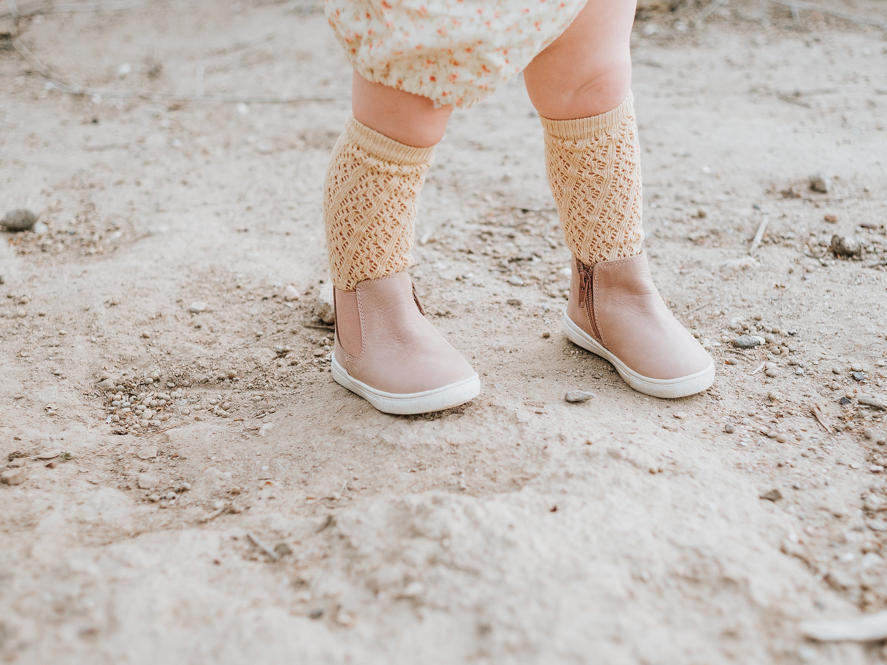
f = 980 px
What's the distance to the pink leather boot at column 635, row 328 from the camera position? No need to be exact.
It's about 76cm away.

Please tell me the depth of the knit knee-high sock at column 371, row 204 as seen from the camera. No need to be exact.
Approximately 70cm.

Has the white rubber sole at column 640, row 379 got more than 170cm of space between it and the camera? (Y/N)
N.

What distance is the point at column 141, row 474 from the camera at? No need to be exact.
Depth: 70cm.

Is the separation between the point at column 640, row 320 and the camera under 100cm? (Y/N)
Y.

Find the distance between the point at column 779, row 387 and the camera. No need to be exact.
Approximately 77cm.

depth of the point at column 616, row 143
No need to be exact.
The point at column 616, row 143 sits about 73cm away.

